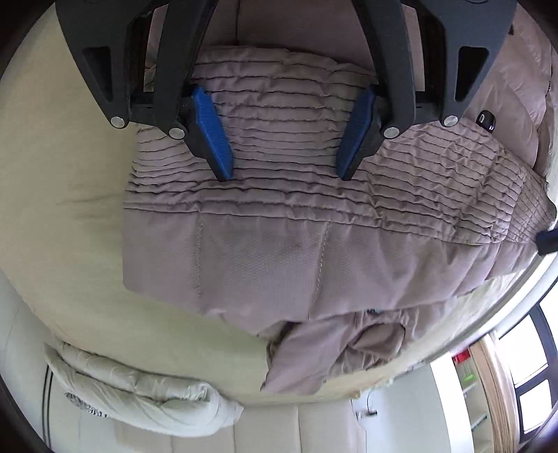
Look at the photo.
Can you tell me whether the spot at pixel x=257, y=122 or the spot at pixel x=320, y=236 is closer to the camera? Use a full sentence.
Depth-wise, of the spot at pixel x=257, y=122 and the spot at pixel x=320, y=236, the nearer is the spot at pixel x=257, y=122.
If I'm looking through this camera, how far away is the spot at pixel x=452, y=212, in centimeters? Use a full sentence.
The distance between the camera and the spot at pixel x=452, y=212 comes out to 12.5 centimeters.
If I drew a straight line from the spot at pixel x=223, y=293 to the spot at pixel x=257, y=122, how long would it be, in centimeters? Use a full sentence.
The Euclidean distance from the spot at pixel x=223, y=293 to the spot at pixel x=257, y=122 measures 9.6 centimeters.
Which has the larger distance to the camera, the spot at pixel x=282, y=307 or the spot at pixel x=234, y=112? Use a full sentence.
Between the spot at pixel x=282, y=307 and the spot at pixel x=234, y=112, the object deeper in the scene is the spot at pixel x=282, y=307.
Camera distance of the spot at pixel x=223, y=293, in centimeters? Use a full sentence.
Measured from the camera, the spot at pixel x=223, y=293 is 12.0 centimeters away.
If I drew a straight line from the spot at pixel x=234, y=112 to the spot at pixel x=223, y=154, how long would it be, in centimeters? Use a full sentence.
Measured point to point, the spot at pixel x=234, y=112 and the spot at pixel x=223, y=154 are 2.2 centimeters apart.
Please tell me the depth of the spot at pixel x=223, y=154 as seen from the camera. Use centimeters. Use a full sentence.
The camera is separated from the spot at pixel x=223, y=154 by 9.6 centimeters.
